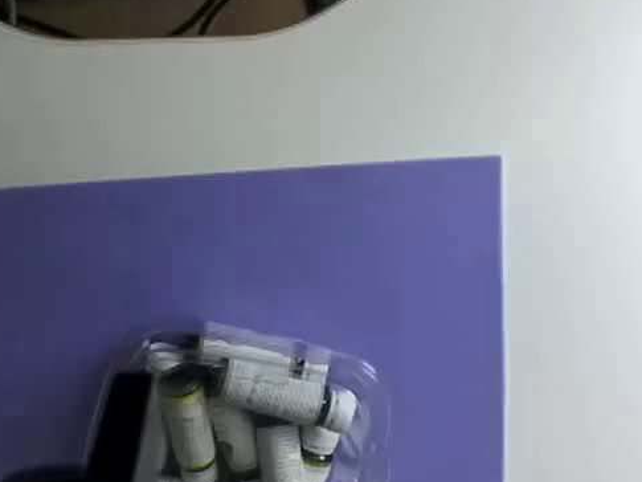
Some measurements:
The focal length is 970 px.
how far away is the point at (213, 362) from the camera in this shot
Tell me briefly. The point at (213, 362) sits 52.7 centimeters from the camera.
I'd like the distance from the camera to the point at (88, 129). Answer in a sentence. From where the picture was taken, the point at (88, 129) is about 53.1 centimeters away.
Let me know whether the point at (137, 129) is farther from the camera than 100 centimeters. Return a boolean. False
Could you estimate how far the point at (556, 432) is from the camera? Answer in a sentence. The point at (556, 432) lies at roughly 59.3 centimeters from the camera.
